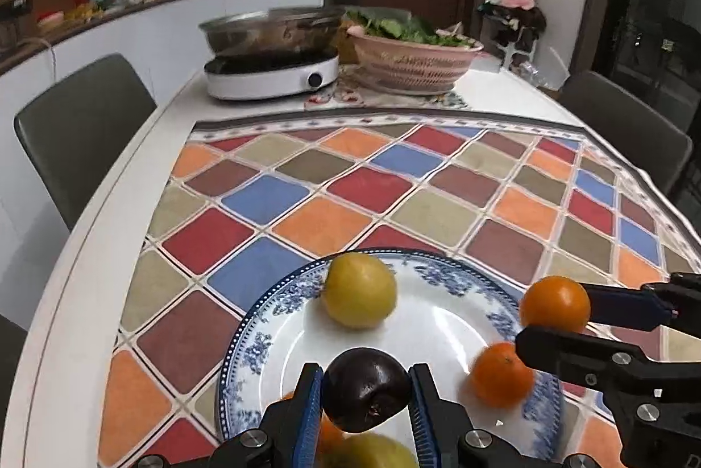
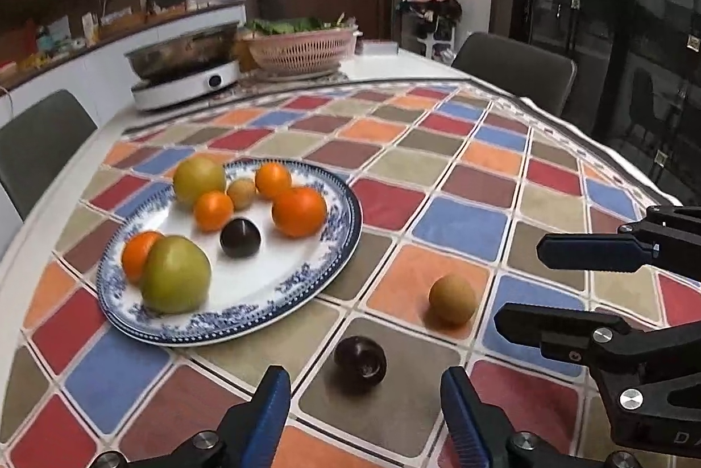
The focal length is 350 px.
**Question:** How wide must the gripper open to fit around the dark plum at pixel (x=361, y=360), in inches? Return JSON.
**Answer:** {"answer_in": 1.0}

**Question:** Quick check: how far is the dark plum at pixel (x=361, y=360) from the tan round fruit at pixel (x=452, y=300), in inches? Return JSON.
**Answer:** {"answer_in": 2.5}

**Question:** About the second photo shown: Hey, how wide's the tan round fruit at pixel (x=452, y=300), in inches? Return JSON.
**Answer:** {"answer_in": 1.2}

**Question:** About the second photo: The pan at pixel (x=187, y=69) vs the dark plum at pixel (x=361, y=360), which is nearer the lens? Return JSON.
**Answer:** {"answer": "dark plum"}

